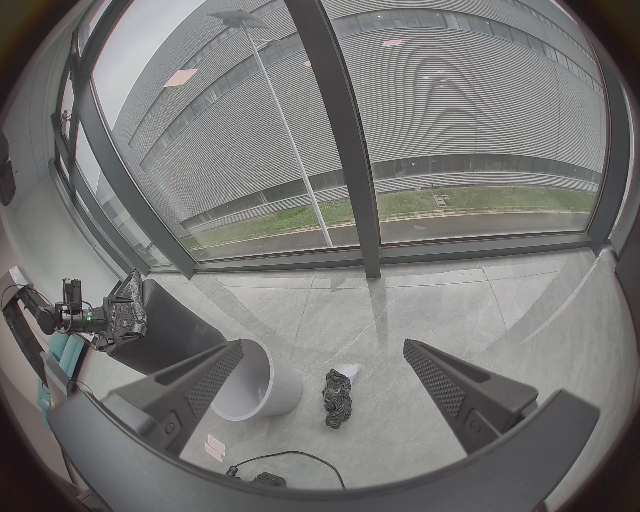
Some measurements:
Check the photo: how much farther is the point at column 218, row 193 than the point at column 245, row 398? The gap is 27.6 cm.
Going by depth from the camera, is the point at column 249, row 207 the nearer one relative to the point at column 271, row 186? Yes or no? No.
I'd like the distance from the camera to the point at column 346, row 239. About 78.0 cm from the camera.
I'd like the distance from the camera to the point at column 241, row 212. Roughly 77.3 cm from the viewpoint.
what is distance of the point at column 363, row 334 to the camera 56.6 cm, roughly.
